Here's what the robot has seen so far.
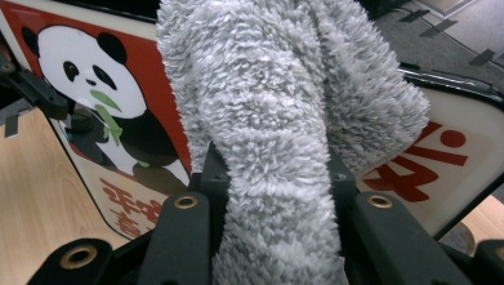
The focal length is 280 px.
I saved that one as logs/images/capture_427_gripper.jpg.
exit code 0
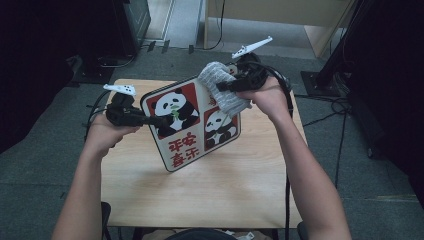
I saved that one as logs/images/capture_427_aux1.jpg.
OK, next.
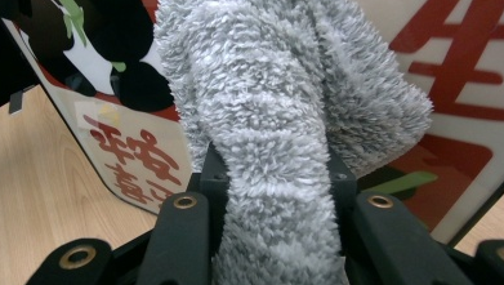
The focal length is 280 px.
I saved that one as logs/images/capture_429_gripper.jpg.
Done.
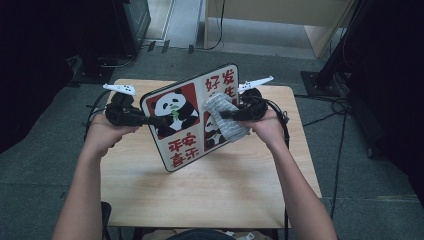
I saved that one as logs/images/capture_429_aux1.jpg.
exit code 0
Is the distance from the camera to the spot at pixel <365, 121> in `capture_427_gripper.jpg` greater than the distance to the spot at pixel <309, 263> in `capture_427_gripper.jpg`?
yes

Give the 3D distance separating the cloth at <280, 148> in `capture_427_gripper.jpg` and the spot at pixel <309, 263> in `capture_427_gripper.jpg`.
1.2 inches

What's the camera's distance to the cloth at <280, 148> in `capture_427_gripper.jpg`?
3.0 inches

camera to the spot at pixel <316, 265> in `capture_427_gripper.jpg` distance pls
2.7 inches

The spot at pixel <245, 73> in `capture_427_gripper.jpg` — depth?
3.1 inches

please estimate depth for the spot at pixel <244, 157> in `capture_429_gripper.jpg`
3.0 inches

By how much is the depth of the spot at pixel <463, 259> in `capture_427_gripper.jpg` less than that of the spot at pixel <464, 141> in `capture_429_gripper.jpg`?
1.8 inches

